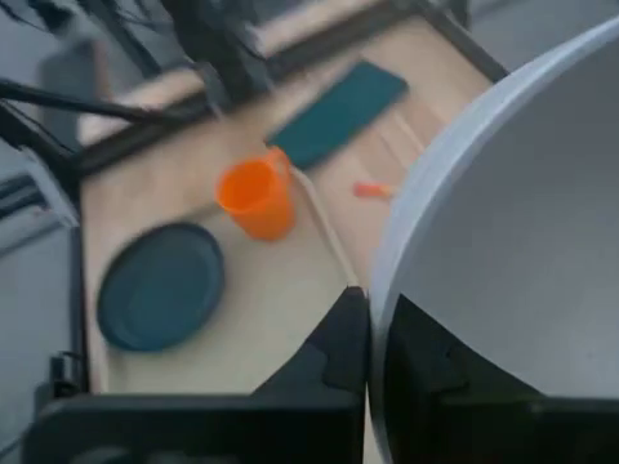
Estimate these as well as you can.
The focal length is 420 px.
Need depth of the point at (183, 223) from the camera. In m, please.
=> 0.634 m, roughly.
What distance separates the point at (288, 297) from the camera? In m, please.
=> It's about 0.557 m away.
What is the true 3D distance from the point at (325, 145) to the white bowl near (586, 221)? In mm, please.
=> About 552 mm, straight-line.
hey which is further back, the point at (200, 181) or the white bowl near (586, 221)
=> The point at (200, 181) is the farther one.
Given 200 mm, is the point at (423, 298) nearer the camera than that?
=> Yes
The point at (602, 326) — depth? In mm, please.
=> It's roughly 139 mm from the lens.
